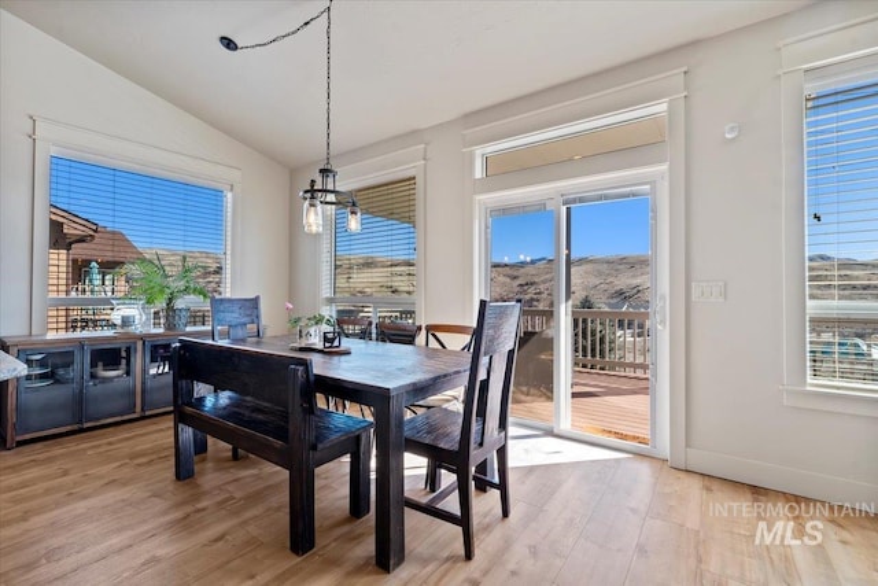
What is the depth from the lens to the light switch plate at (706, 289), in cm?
248.0
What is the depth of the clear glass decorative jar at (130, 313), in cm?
359.4
